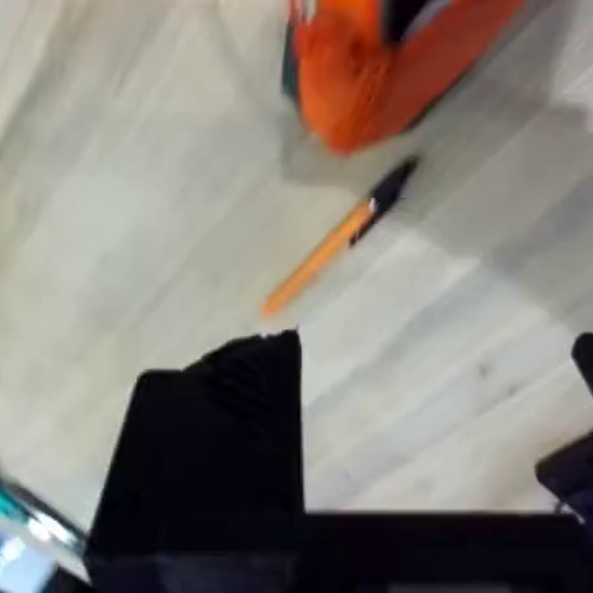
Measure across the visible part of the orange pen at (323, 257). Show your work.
Actual size ~ 14.0 cm
Edge pixels: (269, 315), (418, 159)
Apparent size = sqrt((418 - 269)**2 + (315 - 159)**2) = 216 px
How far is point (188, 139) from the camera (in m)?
0.355
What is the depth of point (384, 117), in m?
0.265
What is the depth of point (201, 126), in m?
0.350
